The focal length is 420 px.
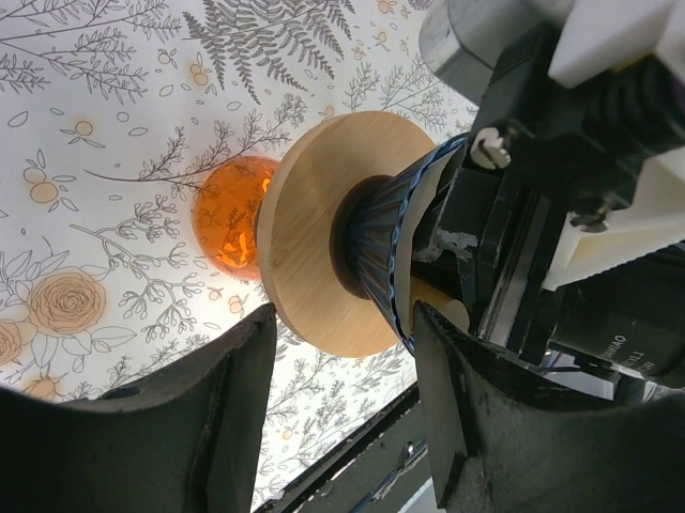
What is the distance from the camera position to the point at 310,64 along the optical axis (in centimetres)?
32.4

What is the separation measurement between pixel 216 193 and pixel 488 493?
10.44 inches

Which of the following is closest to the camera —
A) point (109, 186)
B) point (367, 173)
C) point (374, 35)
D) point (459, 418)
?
point (459, 418)

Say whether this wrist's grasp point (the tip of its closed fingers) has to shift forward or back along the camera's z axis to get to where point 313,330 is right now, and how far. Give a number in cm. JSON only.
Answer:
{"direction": "forward", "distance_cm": 3.8}

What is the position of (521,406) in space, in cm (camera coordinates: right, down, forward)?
(2.4, 2.0, 5.7)

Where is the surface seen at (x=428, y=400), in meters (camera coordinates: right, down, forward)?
(0.022, 0.040, 0.117)

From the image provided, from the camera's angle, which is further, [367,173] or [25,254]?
[25,254]

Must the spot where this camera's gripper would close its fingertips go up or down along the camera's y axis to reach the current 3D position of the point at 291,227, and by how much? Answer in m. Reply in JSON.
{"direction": "up", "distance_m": 0.032}

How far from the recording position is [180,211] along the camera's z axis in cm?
28.0

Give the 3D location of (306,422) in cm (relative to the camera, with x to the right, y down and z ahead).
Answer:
(-3.9, 15.0, 38.1)

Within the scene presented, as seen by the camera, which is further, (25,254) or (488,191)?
(25,254)

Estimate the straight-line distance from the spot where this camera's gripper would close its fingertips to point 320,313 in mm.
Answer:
41

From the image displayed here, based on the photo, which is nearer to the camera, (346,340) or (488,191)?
(488,191)

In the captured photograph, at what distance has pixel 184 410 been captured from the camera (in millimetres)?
65

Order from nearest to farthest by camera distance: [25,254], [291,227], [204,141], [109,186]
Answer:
[291,227]
[25,254]
[109,186]
[204,141]

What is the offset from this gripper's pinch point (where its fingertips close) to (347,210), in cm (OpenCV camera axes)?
(0.1, -4.1, 3.9)

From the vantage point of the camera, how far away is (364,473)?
0.438 m

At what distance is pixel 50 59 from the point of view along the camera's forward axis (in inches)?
8.80

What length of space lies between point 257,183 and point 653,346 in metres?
0.261

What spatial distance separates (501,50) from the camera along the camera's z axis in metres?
0.059

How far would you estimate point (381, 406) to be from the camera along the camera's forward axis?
17.42 inches

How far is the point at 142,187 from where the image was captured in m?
0.263

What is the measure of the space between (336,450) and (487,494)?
374 millimetres

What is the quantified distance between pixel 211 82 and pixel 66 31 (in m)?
0.081

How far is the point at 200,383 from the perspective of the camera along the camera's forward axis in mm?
78

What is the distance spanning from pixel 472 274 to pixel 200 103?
9.33 inches

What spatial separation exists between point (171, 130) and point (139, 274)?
3.73 inches
